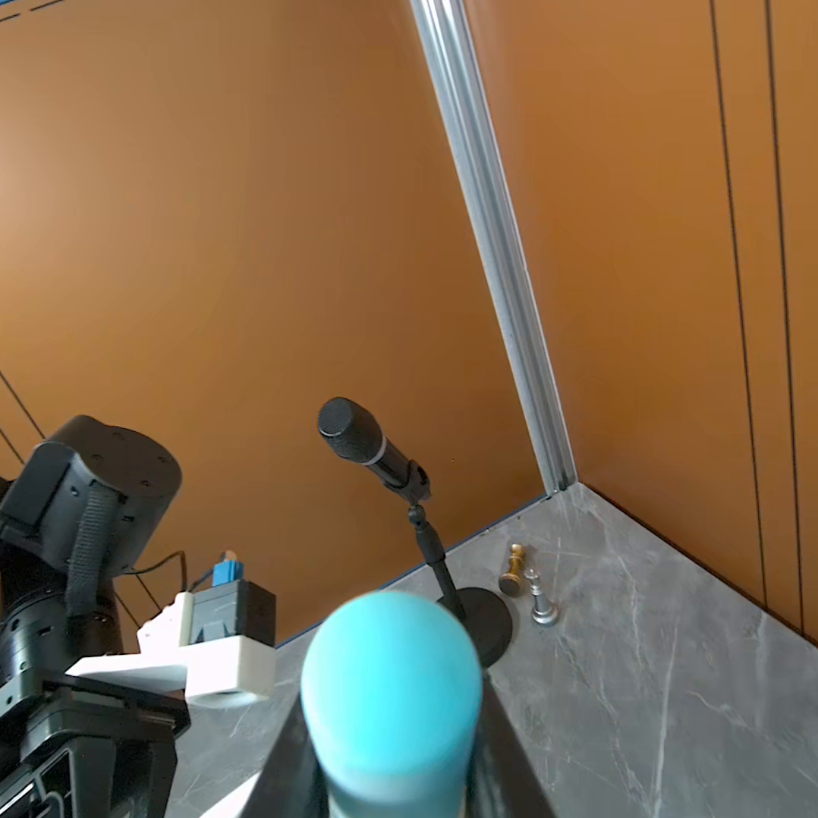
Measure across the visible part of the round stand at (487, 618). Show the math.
Actual size ≈ 8.6 cm
Edges: (474, 587), (502, 655)
Size in the image = √((502 - 474)² + (655 - 587)²) = 74 px
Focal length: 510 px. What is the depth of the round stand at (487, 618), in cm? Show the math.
Depth = focal length × actual size / size in the image = 510 × 8.6 / 74 = 59.3 cm
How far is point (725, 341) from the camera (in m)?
0.442
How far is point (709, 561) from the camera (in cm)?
58.9
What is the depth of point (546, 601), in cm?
58.8
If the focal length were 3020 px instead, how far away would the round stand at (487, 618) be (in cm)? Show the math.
Depth = focal length × actual size / size in the image = 3020 × 8.6 / 74 = 351.0 cm
